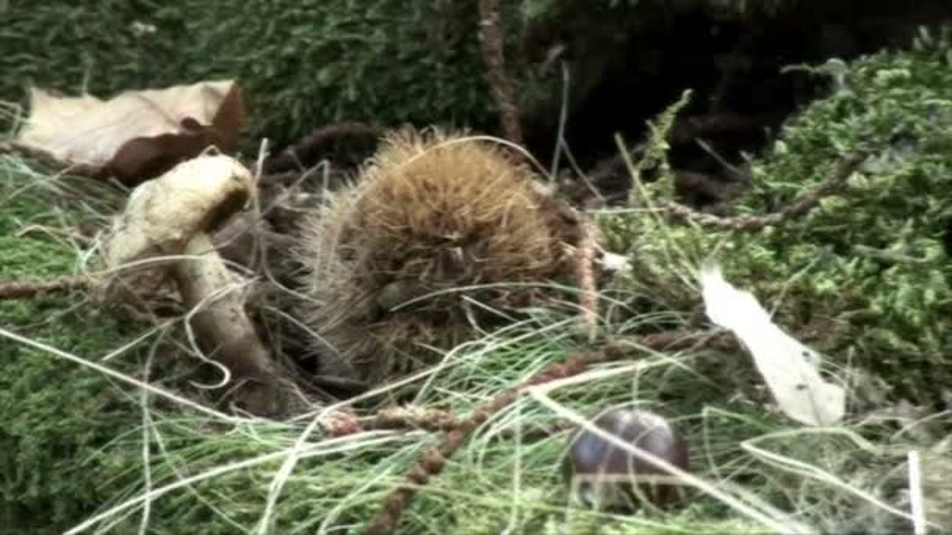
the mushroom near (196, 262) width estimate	0.041 m
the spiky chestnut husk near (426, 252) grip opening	0.064 m
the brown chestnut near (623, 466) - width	0.025 m
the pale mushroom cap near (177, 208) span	0.040 m
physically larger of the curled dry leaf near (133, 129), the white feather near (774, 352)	the curled dry leaf
